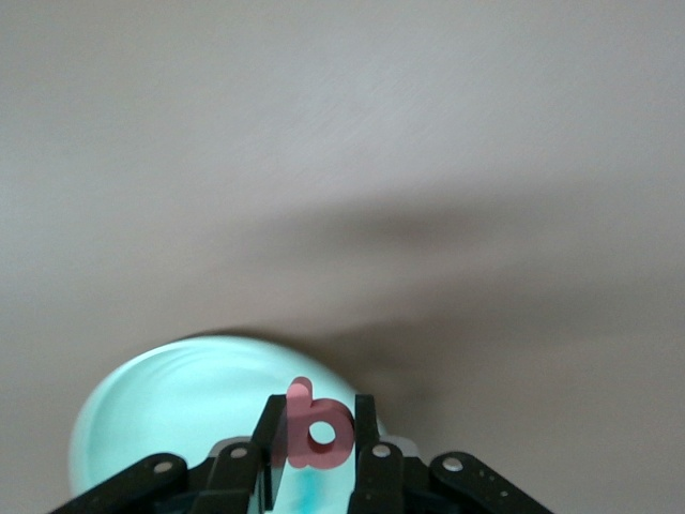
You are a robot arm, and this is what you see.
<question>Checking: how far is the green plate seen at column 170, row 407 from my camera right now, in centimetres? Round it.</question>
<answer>Roughly 26 cm</answer>
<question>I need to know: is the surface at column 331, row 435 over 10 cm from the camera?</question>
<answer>Yes</answer>
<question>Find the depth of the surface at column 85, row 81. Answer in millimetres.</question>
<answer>Roughly 229 mm</answer>
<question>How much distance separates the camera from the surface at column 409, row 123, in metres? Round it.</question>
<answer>Roughly 0.22 m</answer>
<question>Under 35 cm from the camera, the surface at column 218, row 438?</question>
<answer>Yes</answer>
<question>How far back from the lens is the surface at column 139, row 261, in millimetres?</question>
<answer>Roughly 250 mm</answer>
